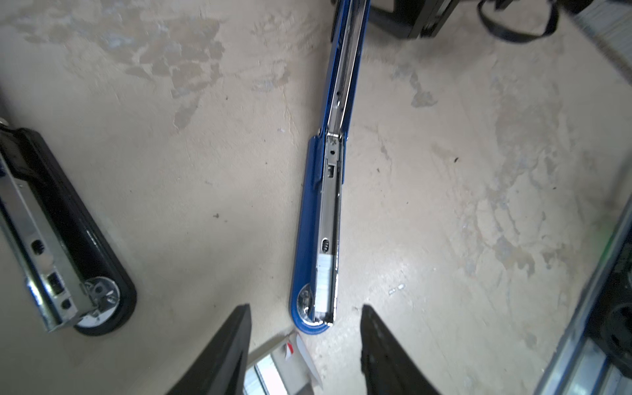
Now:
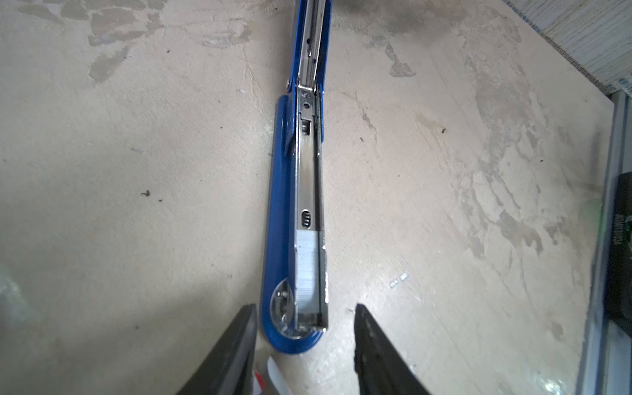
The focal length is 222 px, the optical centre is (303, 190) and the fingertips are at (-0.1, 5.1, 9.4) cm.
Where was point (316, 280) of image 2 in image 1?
[329, 290]
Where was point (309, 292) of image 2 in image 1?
[324, 297]
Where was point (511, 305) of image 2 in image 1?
[491, 316]
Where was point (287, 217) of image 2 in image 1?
[313, 238]
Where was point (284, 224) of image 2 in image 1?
[309, 245]
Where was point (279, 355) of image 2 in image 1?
[302, 334]
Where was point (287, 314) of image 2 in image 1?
[308, 308]
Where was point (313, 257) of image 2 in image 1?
[328, 273]
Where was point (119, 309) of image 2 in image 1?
[204, 294]
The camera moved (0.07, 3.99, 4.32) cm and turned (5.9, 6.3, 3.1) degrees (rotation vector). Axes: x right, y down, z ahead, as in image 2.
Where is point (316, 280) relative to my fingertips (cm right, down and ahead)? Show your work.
Same point in image 1: (329, 290)
Lens distortion: small, but non-square pixels can throw off triangulation
Depth ≈ 10.8 cm
Right of the camera ≈ 0.6 cm
Down from the camera ≈ 4.1 cm
From the fingertips = (right, down, depth) - fingertips = (0.6, 4.1, 10.8) - (-0.1, 5.1, 9.4) = (0.7, -1.0, 1.4) cm
Would the fingertips close on that exact spot? no
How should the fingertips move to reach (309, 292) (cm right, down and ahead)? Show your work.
Same point in image 1: (324, 297)
Lens distortion: small, but non-square pixels can throw off triangulation
Depth ≈ 10.5 cm
Right of the camera ≈ 0.3 cm
Down from the camera ≈ 4.5 cm
From the fingertips = (right, down, depth) - fingertips = (0.3, 4.5, 10.5) - (-0.1, 5.1, 9.4) = (0.4, -0.6, 1.1) cm
Would the fingertips close on that exact spot? maybe
